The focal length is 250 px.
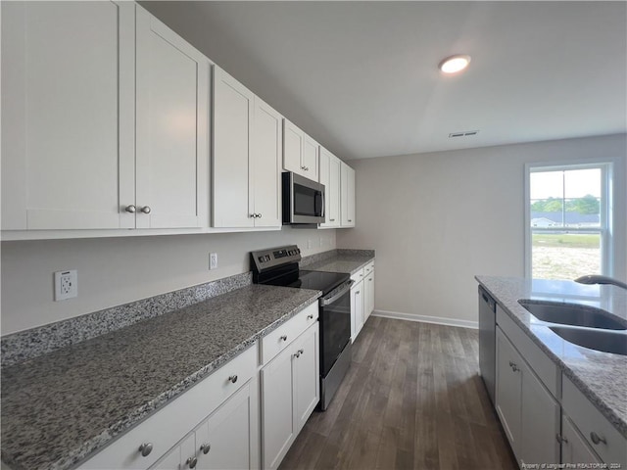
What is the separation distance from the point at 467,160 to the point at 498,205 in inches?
29.0

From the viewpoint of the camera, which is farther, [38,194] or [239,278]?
[239,278]

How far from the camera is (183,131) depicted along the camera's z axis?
1193 millimetres

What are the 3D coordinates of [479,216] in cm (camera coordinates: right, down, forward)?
(229, -25, 349)

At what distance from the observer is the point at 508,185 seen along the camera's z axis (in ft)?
11.0

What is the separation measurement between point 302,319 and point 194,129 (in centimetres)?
123

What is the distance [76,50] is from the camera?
2.67 feet

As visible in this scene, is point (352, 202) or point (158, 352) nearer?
point (158, 352)

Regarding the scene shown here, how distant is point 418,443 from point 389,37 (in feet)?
8.24

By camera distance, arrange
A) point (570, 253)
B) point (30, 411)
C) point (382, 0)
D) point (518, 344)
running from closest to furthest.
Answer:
1. point (30, 411)
2. point (382, 0)
3. point (518, 344)
4. point (570, 253)

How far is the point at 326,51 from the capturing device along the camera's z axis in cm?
153

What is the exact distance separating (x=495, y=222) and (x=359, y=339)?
241 cm

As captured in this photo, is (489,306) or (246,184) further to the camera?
(489,306)

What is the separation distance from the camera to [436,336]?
130 inches

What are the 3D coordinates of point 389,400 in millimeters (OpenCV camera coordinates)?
(619, 1354, 2064)

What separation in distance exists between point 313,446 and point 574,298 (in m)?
1.98

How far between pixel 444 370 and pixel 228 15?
324cm

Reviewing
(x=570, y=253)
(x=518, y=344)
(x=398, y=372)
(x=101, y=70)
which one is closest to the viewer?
(x=101, y=70)

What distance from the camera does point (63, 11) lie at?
788 millimetres

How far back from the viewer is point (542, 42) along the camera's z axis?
4.85ft

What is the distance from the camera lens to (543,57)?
161 centimetres

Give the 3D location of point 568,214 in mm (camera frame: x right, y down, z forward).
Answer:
(3194, -251, 3168)

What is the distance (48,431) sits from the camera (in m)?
0.60
